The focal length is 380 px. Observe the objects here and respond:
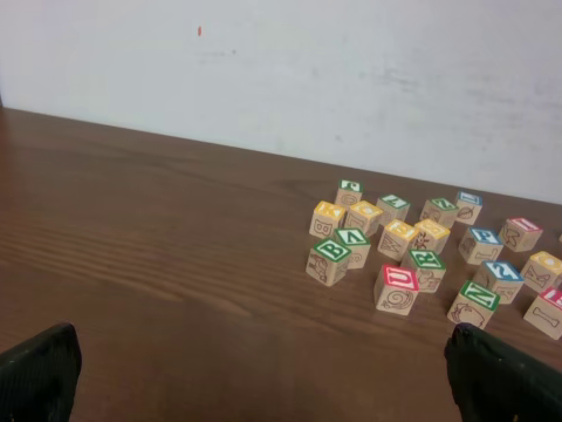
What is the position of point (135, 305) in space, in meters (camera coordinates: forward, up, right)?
(0.310, -0.079, -0.122)

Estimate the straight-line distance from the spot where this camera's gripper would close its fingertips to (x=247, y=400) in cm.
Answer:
18.8

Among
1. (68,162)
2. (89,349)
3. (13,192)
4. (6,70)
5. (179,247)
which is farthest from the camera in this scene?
(6,70)

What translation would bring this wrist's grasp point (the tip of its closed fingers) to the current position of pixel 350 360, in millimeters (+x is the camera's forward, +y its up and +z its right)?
(203, -82, 60)

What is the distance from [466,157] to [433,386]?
41.1cm

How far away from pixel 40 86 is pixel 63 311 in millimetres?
494

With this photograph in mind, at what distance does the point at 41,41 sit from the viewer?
582 millimetres

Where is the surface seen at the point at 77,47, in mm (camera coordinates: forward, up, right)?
(579, 258, -321)

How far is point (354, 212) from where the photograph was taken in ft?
1.451

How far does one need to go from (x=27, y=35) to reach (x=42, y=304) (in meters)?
0.501

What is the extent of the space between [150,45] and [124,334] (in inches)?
17.87

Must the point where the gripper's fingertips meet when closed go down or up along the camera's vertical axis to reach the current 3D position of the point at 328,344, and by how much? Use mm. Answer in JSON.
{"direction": "down", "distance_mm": 73}

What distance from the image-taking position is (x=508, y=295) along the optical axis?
379 millimetres

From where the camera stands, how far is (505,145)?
1.911ft

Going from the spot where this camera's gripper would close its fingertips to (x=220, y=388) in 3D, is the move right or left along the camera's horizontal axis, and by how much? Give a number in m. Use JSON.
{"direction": "left", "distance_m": 0.036}

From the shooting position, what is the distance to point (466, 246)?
0.442 metres

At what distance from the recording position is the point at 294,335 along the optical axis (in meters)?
0.310

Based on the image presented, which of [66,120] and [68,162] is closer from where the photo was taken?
[68,162]

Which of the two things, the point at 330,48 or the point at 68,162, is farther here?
the point at 330,48

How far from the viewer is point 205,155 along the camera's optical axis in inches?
22.96

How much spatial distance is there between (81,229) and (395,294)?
1.037 ft

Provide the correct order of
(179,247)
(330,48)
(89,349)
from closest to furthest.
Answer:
(89,349)
(179,247)
(330,48)

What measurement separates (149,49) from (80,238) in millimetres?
339

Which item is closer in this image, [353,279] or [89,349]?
[89,349]

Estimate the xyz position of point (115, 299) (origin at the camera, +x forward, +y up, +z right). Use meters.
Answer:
(0.312, -0.074, -0.140)

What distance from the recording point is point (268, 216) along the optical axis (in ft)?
1.506

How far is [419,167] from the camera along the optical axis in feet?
2.011
